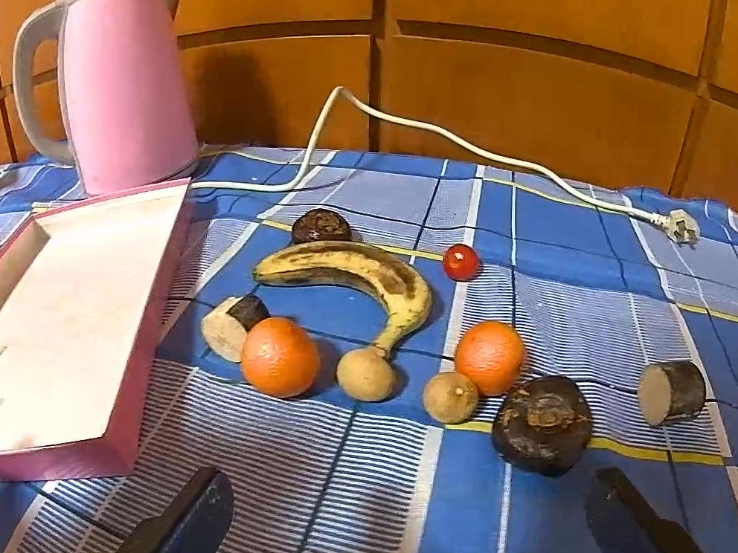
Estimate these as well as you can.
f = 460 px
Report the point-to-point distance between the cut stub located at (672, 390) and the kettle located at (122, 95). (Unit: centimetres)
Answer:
50.7 cm
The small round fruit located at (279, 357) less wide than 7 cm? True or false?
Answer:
True
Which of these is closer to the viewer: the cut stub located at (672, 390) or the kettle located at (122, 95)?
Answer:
The cut stub
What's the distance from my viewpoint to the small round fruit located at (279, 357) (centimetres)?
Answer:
21.2 cm
